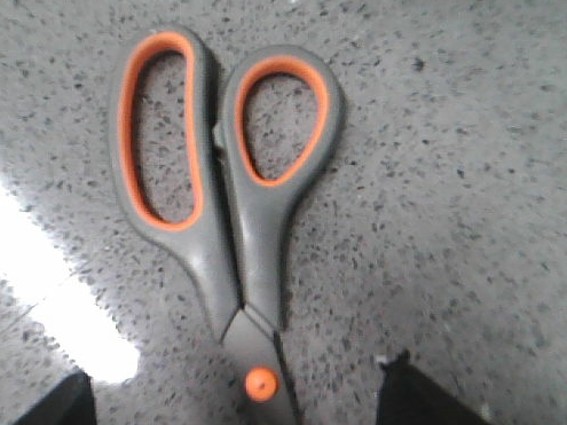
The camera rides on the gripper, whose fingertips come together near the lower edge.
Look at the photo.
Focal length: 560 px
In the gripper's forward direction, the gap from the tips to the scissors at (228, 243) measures 3 in.
